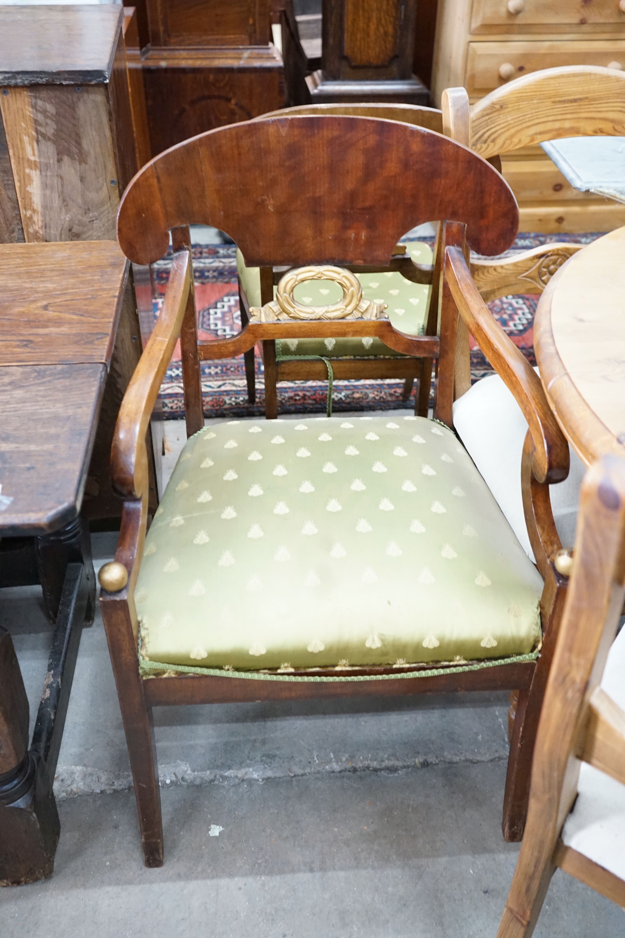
1. Which of the surface at (x=499, y=627) or the surface at (x=459, y=206) is the shorter distance from the camera? Reply in plain English.
Of the surface at (x=499, y=627) and the surface at (x=459, y=206), the shallower in depth is the surface at (x=499, y=627).
2. Distance of the mahogany veneer backrest at (x=314, y=192) from the lens? Reply in plain English.
The mahogany veneer backrest at (x=314, y=192) lies at roughly 152 cm from the camera.
3. How far away does the surface at (x=237, y=781) sit from the point where this was shot? Reply in plain English.
The estimated depth of the surface at (x=237, y=781) from the camera is 167 cm.
